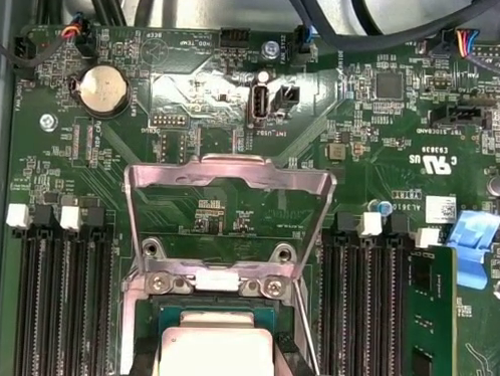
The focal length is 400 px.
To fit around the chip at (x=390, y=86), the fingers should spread 1.2 cm.
